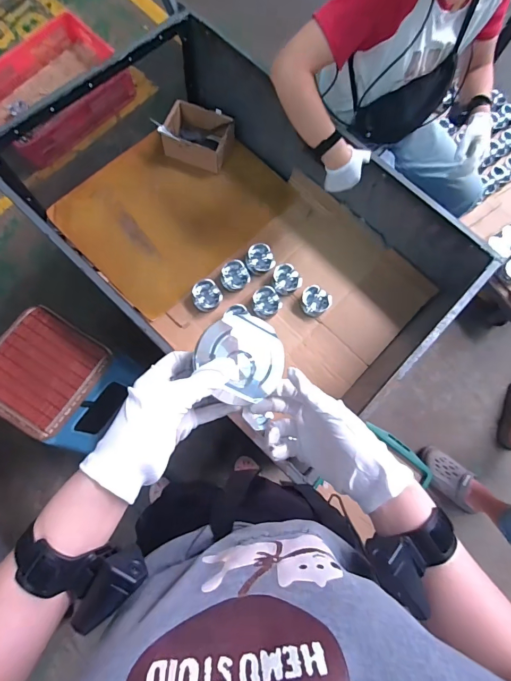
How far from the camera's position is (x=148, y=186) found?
1163 millimetres

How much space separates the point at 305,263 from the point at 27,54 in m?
1.571

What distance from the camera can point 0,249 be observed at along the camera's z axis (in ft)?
4.988

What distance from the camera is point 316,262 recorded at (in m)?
1.137

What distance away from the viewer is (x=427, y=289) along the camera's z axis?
3.531 ft

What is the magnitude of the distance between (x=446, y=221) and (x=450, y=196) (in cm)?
30.6

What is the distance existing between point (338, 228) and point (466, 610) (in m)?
0.999

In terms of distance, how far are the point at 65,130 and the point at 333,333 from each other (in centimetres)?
145.5

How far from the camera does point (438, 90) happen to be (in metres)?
0.877

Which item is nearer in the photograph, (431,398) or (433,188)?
(433,188)

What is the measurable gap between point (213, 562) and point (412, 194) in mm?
941

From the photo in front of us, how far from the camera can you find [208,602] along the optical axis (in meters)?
0.246

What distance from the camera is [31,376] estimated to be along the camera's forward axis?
3.169ft

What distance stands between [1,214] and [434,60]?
161.2 cm

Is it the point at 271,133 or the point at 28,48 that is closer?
the point at 271,133

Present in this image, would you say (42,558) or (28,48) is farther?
(28,48)

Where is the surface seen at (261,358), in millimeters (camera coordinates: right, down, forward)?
(6, 17, 345)

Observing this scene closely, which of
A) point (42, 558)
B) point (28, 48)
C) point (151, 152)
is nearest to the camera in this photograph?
point (42, 558)

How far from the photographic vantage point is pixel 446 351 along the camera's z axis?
5.255 feet

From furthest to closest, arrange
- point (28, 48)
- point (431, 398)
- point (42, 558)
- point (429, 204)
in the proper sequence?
point (28, 48) > point (431, 398) > point (429, 204) > point (42, 558)

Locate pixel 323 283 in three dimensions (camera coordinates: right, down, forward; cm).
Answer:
(21.2, -17.7, 113.3)

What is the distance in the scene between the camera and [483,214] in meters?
1.468

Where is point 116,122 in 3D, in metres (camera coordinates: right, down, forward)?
(-0.645, -1.010, 1.697)
